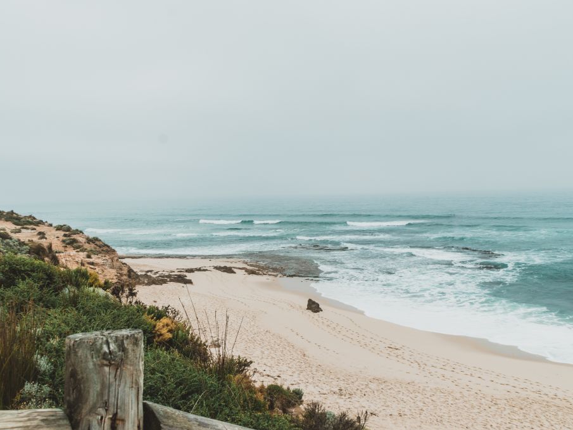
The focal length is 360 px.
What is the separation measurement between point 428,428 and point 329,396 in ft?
7.16

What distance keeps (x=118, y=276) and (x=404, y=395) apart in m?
10.7

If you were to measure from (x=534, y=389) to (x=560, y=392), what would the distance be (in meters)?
0.60

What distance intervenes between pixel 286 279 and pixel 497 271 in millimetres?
14214

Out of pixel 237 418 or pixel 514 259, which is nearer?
pixel 237 418

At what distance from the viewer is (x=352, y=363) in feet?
35.5

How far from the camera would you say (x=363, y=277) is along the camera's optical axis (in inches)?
913

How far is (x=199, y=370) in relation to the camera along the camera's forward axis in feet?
16.9

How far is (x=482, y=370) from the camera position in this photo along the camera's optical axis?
1075 centimetres

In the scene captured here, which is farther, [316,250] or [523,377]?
[316,250]

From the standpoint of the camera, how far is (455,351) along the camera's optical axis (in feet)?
40.0

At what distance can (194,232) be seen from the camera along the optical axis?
50678 mm

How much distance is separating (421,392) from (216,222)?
58.0 meters

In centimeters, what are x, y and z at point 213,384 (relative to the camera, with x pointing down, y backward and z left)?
(226, -474, 97)

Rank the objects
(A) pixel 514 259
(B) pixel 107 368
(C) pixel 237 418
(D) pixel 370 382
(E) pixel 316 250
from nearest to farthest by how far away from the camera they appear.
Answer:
(B) pixel 107 368 → (C) pixel 237 418 → (D) pixel 370 382 → (A) pixel 514 259 → (E) pixel 316 250

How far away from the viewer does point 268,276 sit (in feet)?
80.4

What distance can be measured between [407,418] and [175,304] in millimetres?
11743

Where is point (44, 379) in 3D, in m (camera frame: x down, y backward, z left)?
(1.52, -3.29, 2.23)

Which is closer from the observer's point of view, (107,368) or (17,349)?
(107,368)

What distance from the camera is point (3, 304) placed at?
5559 millimetres

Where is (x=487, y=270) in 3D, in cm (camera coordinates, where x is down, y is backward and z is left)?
(382, -2409, -1372)

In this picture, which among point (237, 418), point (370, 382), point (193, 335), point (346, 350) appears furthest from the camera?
point (346, 350)

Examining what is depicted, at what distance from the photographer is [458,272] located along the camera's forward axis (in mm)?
23703
